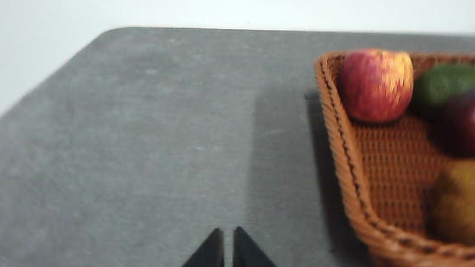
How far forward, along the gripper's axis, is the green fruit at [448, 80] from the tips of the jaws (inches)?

~10.6 in

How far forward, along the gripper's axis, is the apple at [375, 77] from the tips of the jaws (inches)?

~10.1 in

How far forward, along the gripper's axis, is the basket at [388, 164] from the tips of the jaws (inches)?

~8.2 in

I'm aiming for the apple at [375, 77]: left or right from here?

right

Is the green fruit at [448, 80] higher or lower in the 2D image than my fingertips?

higher

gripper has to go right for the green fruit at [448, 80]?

yes

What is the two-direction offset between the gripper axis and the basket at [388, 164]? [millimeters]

right 138 mm, then down 63 mm

